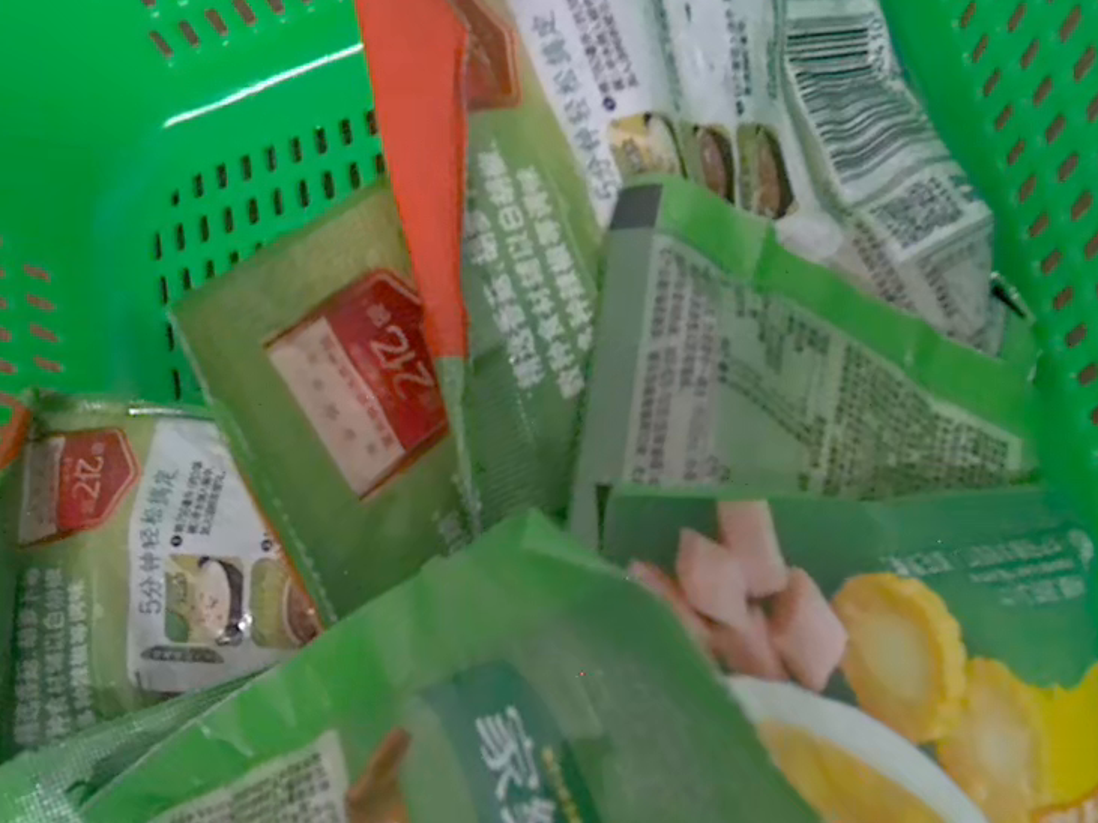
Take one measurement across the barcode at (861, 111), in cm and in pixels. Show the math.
Actual size ~ 3.0 cm
Edge pixels: (815, 18), (887, 162)
Size in pixels = sqrt((887 - 815)**2 + (162 - 18)**2) = 161 px
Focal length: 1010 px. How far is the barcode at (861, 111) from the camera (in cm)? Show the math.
Depth = focal length * actual size / size in pixels = 1010 * 3.0 / 161 = 18.8 cm
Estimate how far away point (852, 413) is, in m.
0.165
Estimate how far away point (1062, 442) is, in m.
0.186
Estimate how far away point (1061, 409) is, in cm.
18.5
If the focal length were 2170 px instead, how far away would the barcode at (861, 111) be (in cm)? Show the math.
Depth = focal length * actual size / size in pixels = 2170 * 3.0 / 161 = 40.4 cm
